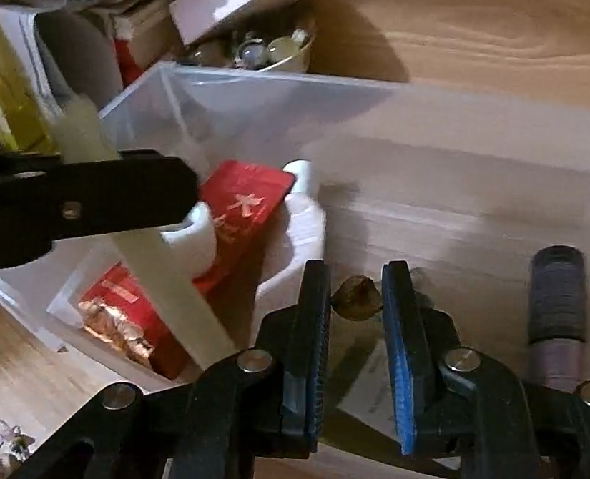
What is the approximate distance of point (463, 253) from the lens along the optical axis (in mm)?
213

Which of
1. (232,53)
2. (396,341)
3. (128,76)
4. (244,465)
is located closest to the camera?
(244,465)

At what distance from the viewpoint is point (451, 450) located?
0.07 m

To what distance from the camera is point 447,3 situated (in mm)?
256

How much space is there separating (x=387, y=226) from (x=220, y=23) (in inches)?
6.75

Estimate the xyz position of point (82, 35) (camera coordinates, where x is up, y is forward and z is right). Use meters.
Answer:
(0.134, 0.259, -0.153)

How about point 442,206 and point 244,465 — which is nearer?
point 244,465

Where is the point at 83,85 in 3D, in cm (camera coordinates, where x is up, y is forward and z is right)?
(10.3, 27.9, -15.6)

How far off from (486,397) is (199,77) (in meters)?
0.22

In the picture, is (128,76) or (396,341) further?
(128,76)

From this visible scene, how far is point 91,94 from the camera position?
288 millimetres

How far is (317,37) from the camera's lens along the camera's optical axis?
324 mm

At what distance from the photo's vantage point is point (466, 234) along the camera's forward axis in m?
0.22

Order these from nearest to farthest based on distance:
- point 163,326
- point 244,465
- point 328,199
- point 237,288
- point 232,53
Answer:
1. point 244,465
2. point 163,326
3. point 237,288
4. point 328,199
5. point 232,53

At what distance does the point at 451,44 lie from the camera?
0.909ft

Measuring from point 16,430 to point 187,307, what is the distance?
0.489 ft

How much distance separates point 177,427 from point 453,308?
0.15 m

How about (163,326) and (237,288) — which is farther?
(237,288)

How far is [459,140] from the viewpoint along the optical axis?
0.637 feet

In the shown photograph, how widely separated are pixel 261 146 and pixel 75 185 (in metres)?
0.17

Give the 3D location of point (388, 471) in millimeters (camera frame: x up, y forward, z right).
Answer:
(-54, 90, 19)

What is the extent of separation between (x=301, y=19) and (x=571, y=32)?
192 mm

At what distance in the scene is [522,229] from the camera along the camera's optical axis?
0.21 meters
